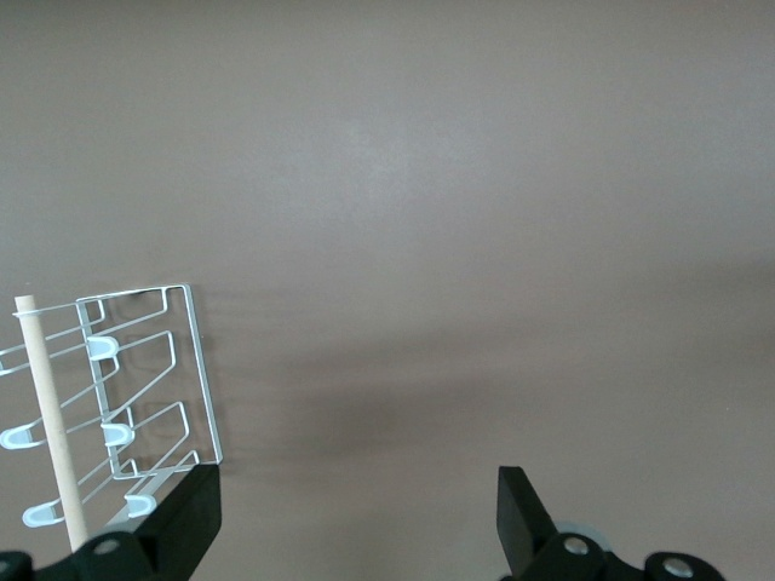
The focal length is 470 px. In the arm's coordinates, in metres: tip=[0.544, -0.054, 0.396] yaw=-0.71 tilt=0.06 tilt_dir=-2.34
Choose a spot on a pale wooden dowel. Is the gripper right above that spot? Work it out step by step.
Pale wooden dowel: pixel (26, 303)
Spot straight below the gripper: (384, 297)
Gap right in the picture ≈ -0.276 m
Gap up in the picture ≈ 0.030 m
Picture right, in the arm's axes = (cos(yaw), sin(yaw)) = (cos(-0.71), sin(-0.71)) = (0.758, -0.652)
Picture up, in the arm's axes = (-sin(yaw), cos(yaw)) = (0.652, 0.758)
Move = gap right * picture right + gap up * picture up = -0.276 * (0.758, -0.652) + 0.030 * (0.652, 0.758) = (-0.190, 0.203) m
New position = tip + move = (0.544, -0.054) + (-0.190, 0.203) = (0.354, 0.149) m
Distance to move = sqrt((-0.190)^2 + 0.203^2) = 0.278 m
Lined up (within 0.02 m)? 0.278 >= 0.02, so no
